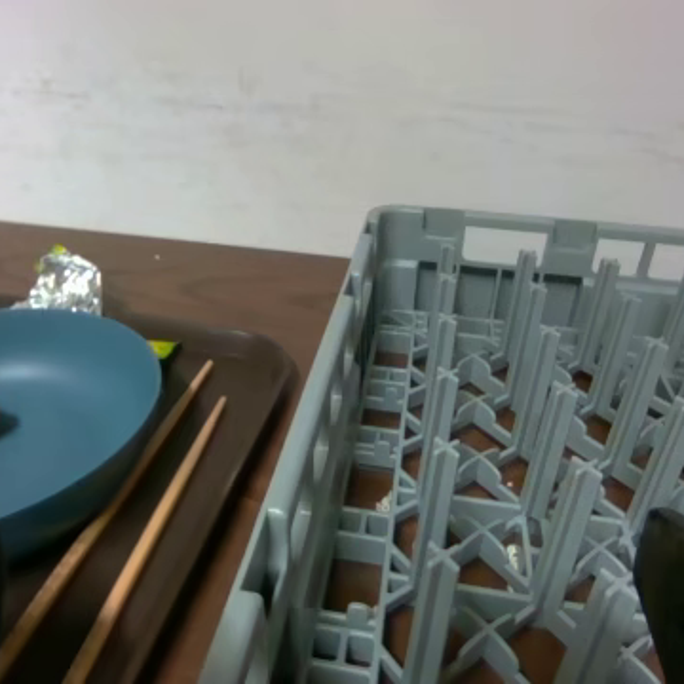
Report the depth value at the silver foil. I need it in cm.
=> 47.4
How far left or right of the fingertips is the silver foil (cm)?
=> left by 20.1
